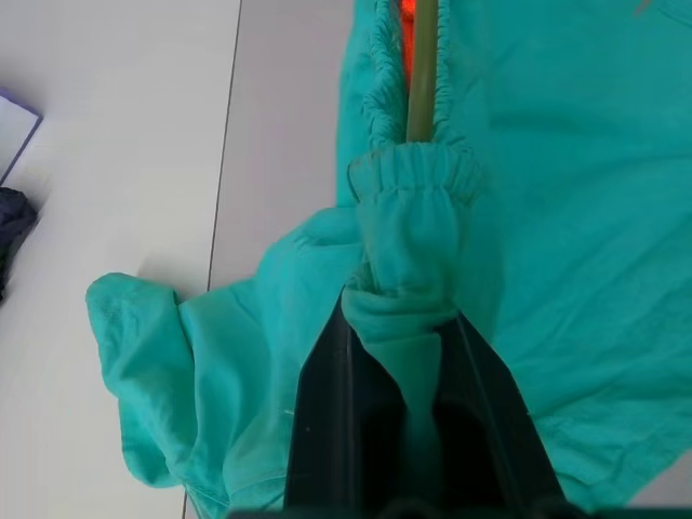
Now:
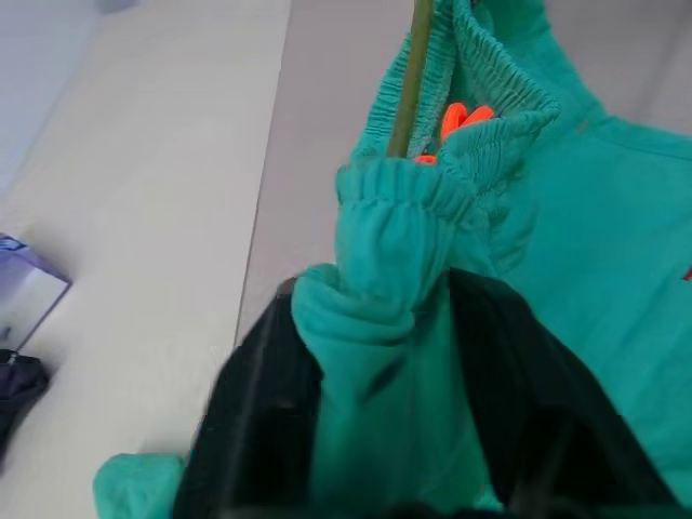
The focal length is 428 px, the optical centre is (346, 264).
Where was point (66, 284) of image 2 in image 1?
[37, 118]
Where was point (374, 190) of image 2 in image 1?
moved
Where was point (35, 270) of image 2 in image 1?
[1, 99]
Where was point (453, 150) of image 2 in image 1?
moved
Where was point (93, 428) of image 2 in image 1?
[86, 255]
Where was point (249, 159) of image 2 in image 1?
out of view
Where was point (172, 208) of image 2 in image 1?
[143, 32]
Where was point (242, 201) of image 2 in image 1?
[220, 23]
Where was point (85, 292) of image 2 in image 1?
[60, 125]
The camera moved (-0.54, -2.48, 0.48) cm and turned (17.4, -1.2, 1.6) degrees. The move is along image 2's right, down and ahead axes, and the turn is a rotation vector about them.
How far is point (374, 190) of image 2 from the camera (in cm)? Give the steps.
Same point in image 1: it moved, so can't triangulate
Depth ≈ 7.8 cm
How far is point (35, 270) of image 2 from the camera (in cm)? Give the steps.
Same point in image 1: (1, 99)
Lens distortion: too large to triangulate
Depth ≈ 37.6 cm
